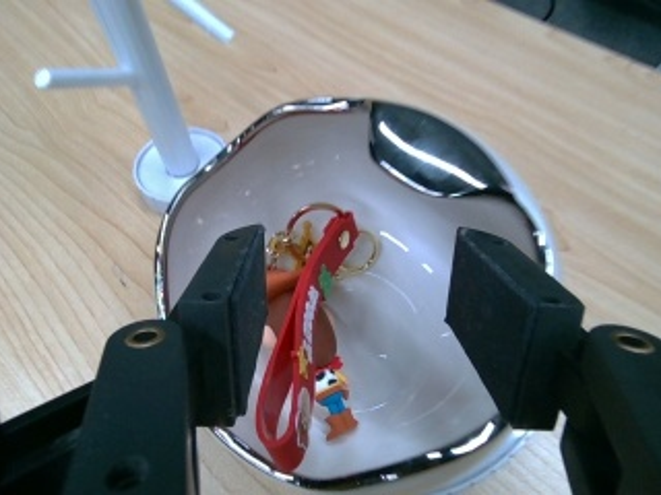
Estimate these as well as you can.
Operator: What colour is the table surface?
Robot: Light wood brown.
Operator: Compute the depth of the red strap keychain at (306, 333) in camera coordinates. Roughly is fine.
Robot: 15 cm from the camera.
Operator: Are the camera and the point at (649, 27) separated by more than 60 cm? (Y/N)
Robot: Y.
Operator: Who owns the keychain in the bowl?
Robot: I can't tell from the photo.
Operator: Along the viewing direction, how far away is the white peg stand at (145, 85)? Roughly is fine.
Robot: Depth: 21 cm.
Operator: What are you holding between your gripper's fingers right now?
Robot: Nothing, the fingers are open.
